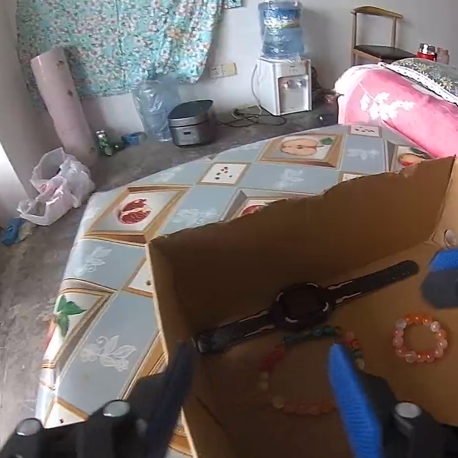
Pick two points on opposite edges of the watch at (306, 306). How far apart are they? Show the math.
True size ~ 4.3 cm
Endpoints: (299, 283), (313, 325)
Apparent size = sqrt((313 - 299)**2 + (325 - 283)**2) = 44 px
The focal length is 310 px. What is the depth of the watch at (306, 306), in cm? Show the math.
Depth = focal length * true size / apparent size = 310 * 4.3 / 44 = 30.3 cm
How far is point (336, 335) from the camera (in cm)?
27.4
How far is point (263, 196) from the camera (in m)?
0.43
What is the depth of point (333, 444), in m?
0.21
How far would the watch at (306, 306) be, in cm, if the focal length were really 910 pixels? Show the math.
Depth = focal length * true size / apparent size = 910 * 4.3 / 44 = 88.9 cm
